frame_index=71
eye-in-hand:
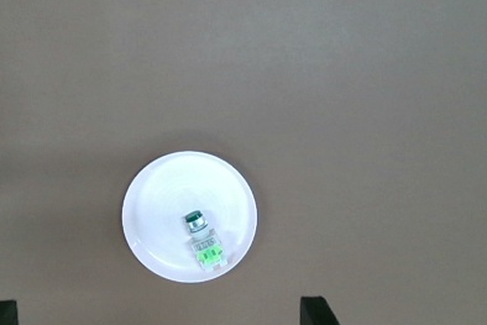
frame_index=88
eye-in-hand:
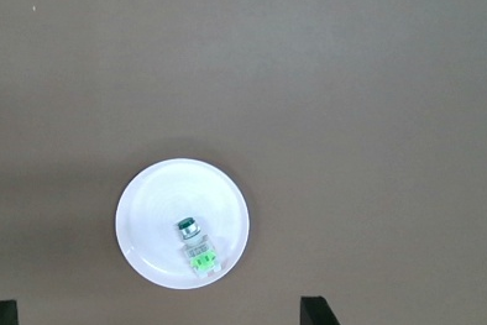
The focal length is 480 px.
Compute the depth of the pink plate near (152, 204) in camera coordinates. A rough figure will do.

Roughly 67cm

